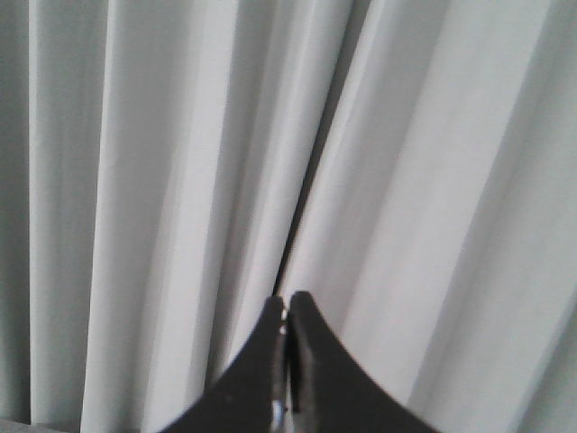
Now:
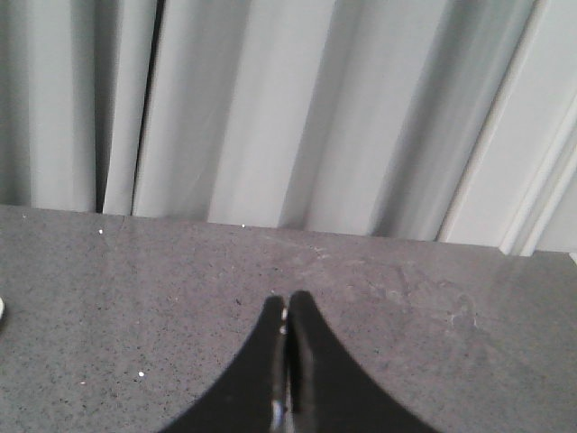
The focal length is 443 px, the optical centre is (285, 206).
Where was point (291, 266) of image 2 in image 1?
out of view
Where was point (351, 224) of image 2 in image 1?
out of view
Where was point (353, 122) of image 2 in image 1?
[464, 397]
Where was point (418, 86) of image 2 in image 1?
[539, 375]
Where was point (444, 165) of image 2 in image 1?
out of view
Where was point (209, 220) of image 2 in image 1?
out of view
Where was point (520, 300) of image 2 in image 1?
out of view
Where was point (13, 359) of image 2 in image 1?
out of view
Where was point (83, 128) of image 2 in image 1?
[196, 392]
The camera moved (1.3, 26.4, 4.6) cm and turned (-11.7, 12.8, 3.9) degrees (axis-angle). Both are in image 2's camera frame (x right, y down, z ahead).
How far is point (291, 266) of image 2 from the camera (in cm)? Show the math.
Same point in image 1: out of view, so can't triangulate
Depth: about 66.1 cm
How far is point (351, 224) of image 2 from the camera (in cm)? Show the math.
Same point in image 1: out of view, so can't triangulate
Depth: about 79.5 cm
